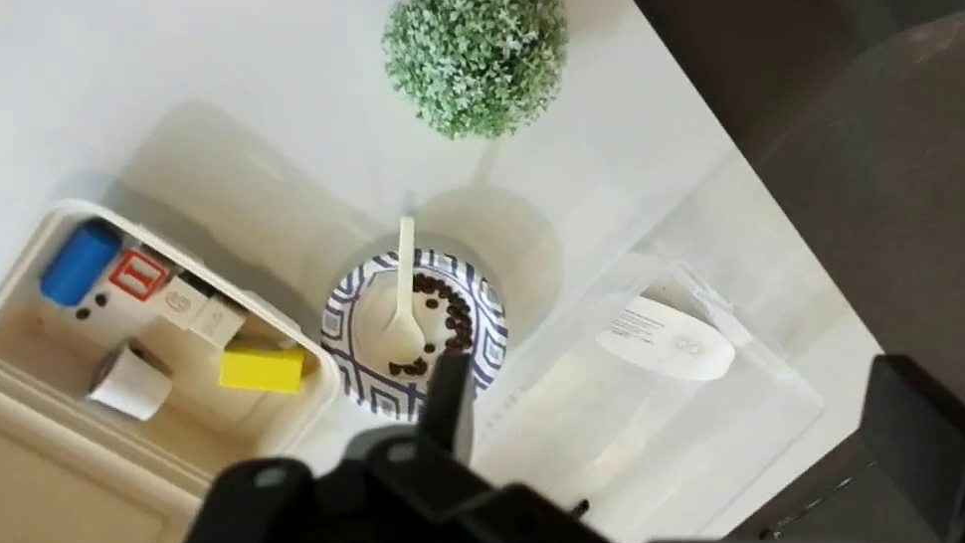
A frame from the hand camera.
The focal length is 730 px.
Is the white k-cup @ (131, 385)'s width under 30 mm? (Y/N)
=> N
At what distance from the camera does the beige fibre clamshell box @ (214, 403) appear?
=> 620 mm
